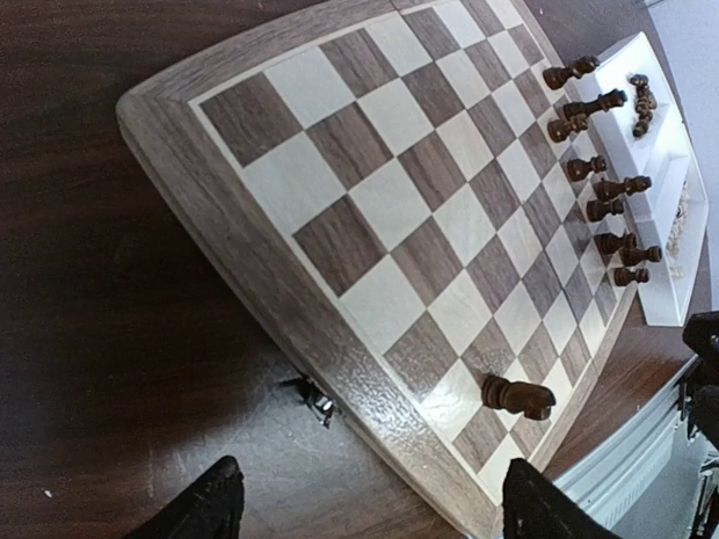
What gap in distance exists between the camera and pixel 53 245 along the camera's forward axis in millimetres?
121

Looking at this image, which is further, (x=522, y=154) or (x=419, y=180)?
(x=522, y=154)

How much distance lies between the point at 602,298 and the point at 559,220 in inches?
2.96

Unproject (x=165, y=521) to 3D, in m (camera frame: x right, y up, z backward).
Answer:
(-0.039, -0.049, -0.059)

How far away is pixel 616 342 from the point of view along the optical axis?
11.94 inches

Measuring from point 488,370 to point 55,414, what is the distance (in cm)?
20.0

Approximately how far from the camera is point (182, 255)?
0.147 m

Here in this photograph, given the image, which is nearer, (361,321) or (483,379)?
(361,321)

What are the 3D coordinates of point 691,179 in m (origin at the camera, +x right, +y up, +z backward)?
(0.476, 0.135, -0.411)

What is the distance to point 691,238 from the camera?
380mm

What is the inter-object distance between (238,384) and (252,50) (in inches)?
5.43

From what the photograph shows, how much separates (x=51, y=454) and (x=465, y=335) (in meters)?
0.194

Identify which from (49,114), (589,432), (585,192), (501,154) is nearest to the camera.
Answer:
(49,114)

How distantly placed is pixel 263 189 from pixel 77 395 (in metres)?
0.111

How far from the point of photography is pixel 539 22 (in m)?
0.287

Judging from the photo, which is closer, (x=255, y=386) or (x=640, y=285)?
(x=255, y=386)

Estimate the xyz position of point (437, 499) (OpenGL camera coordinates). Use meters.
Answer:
(0.038, -0.113, -0.168)

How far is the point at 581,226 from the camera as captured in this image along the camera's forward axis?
0.777ft

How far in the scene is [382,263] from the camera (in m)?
0.161

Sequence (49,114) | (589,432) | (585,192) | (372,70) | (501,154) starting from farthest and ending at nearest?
1. (589,432)
2. (585,192)
3. (501,154)
4. (372,70)
5. (49,114)

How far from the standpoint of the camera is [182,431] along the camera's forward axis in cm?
14.0

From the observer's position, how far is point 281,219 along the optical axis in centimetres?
14.2

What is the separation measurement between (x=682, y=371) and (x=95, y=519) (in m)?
0.653
